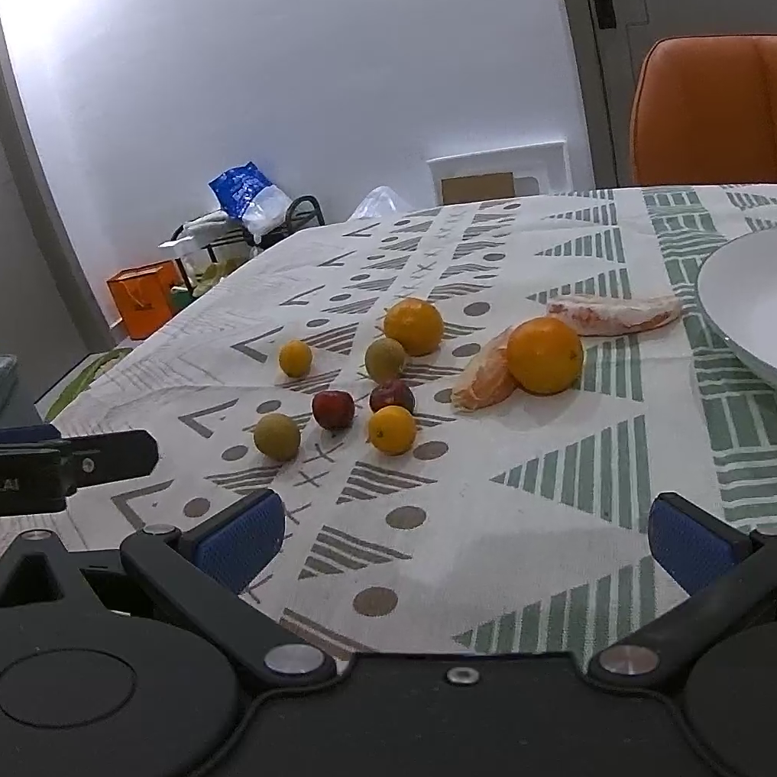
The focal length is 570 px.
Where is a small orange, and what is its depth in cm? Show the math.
Pixel: (542, 348)
Edge pixels: (506, 355), (583, 355)
Size in the image = 583 - 506 = 77 px
Actual size ≈ 4.1 cm
Depth = focal length × actual size / size in the image = 570 × 4.1 / 77 = 30.4 cm
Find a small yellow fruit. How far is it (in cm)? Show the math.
Pixel: (390, 428)
Edge pixels: (367, 430), (416, 430)
Size in the image = 416 - 367 = 49 px
Actual size ≈ 2.5 cm
Depth = focal length × actual size / size in the image = 570 × 2.5 / 49 = 29.1 cm
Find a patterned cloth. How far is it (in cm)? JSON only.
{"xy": [504, 535], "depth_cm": 23.4}
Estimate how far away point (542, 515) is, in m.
0.240
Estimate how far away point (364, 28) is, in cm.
165.2
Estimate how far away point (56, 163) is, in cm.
215.0
